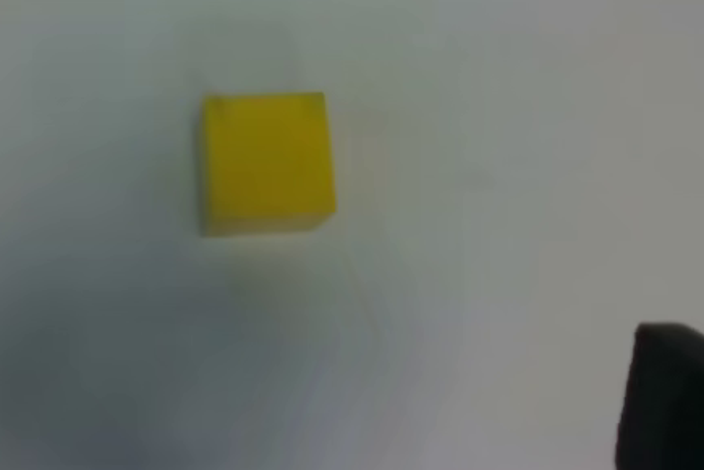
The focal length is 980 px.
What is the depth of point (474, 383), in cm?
33.6
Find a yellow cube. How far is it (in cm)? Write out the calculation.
Position in the image: (266, 143)
Opposite edges: (204, 166), (330, 159)
Size in the image = √((330 − 204)² + (166 − 159)²) = 126 px
Physical size ≈ 4.0 cm
Distance = focal length × physical size / size in the image = 980 × 4.0 / 126 = 31.1 cm
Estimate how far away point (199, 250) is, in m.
0.339
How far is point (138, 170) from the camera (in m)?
0.345
